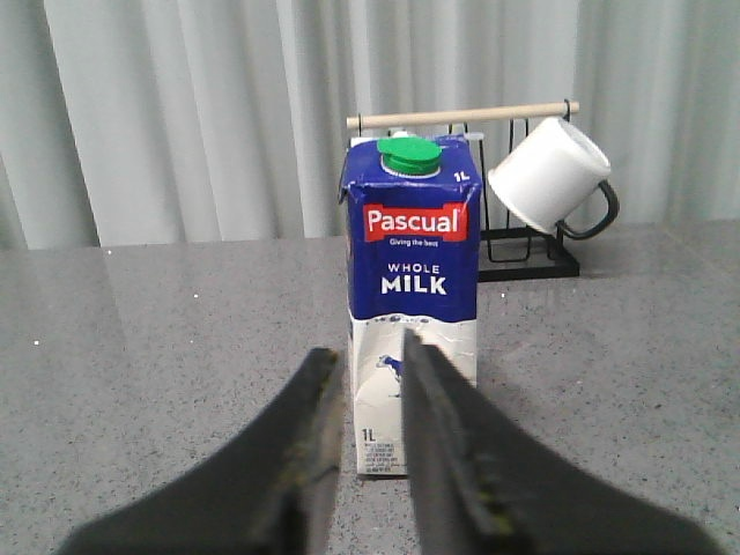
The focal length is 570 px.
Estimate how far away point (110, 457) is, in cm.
39.6
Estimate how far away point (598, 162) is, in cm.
54.5
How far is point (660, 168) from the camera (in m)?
0.741
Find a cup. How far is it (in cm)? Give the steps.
Pixel: (556, 167)
Opposite edges: (524, 221), (599, 150)
Apparent span = √((599 - 524)² + (221 - 150)²) = 103 px
Physical span ≈ 10.1 cm
Depth = focal length · physical span / apparent span = 570 · 10.1 / 103 = 55.9 cm
